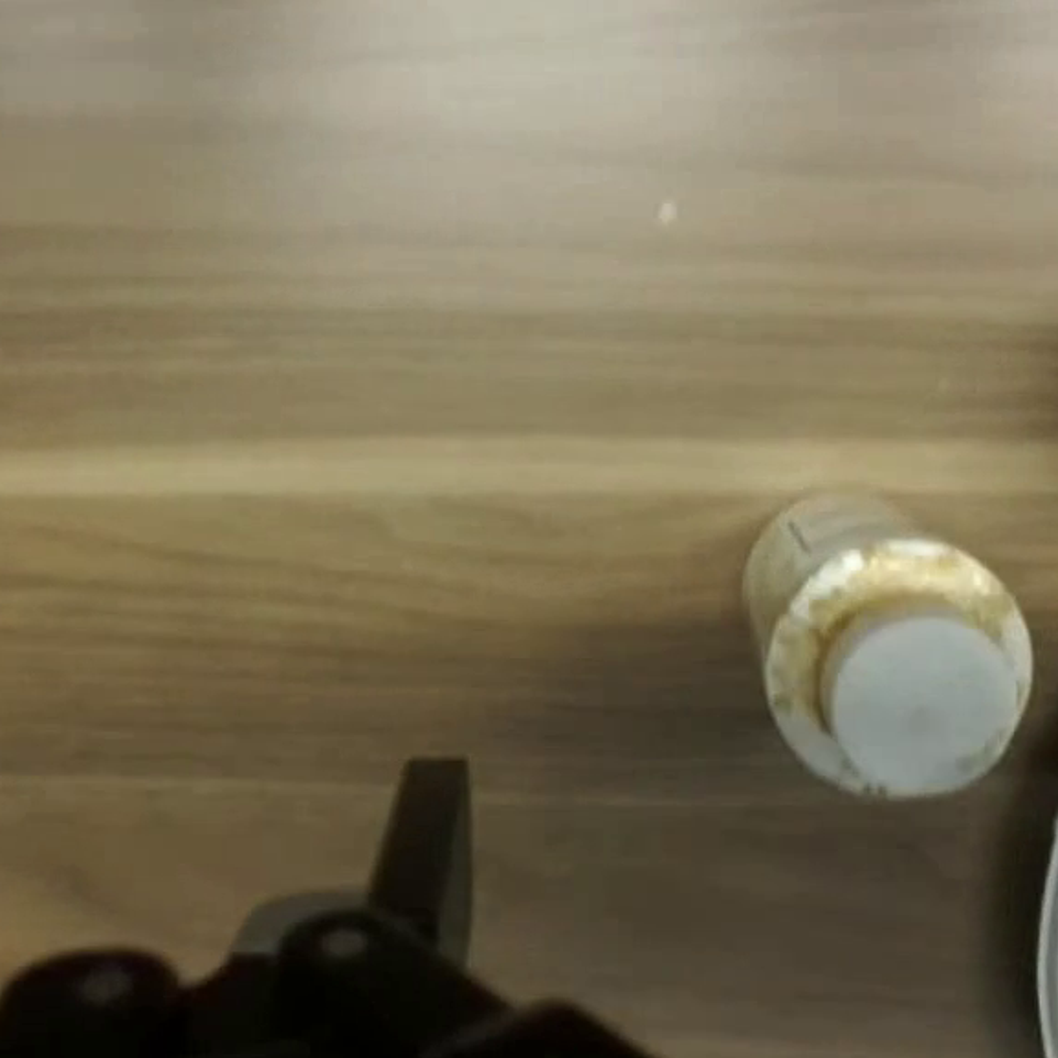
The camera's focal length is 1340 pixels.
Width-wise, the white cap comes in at 2.8 centimeters.
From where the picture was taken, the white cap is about 19.1 centimeters away.
